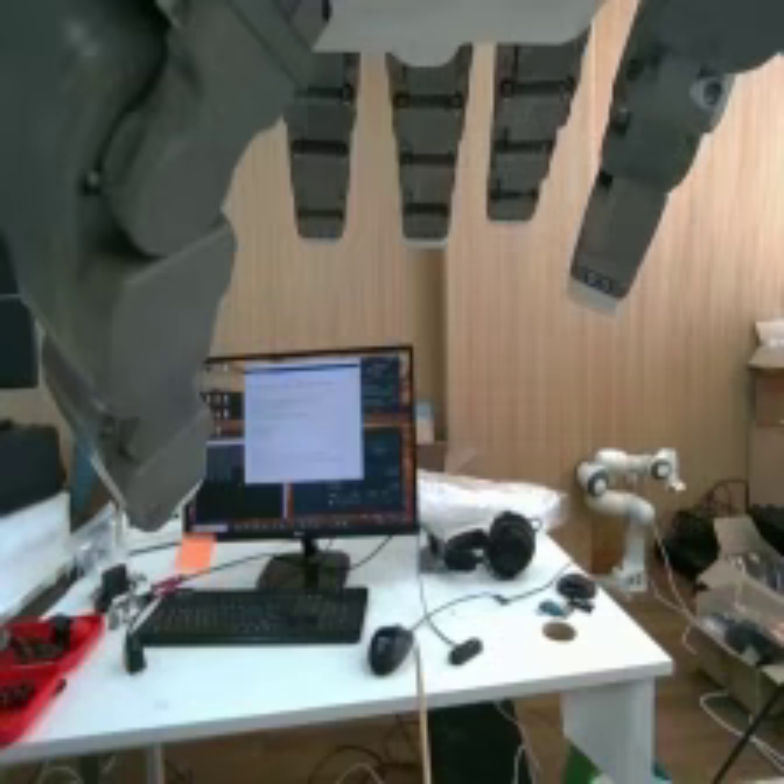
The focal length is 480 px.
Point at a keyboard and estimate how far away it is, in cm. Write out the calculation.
Pixel: (253, 614)
Endpoints: (144, 620), (361, 616)
Size in pixels = √((361 - 144)² + (620 - 616)²) = 217 px
Physical size ≈ 43.5 cm
Distance from the camera = focal length × physical size / size in pixels = 480 × 43.5 / 217 = 96.2 cm
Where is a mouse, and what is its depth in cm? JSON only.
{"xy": [390, 649], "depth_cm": 80.5}
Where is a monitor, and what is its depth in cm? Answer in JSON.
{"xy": [302, 442], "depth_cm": 110.5}
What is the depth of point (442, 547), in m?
1.16
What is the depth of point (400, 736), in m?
1.71
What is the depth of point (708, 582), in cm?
217.8
